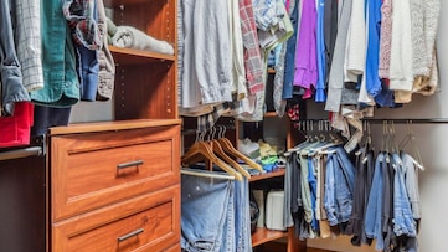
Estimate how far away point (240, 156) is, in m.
1.908
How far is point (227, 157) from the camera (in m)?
1.814
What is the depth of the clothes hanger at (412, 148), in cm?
220.3
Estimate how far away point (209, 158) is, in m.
1.740
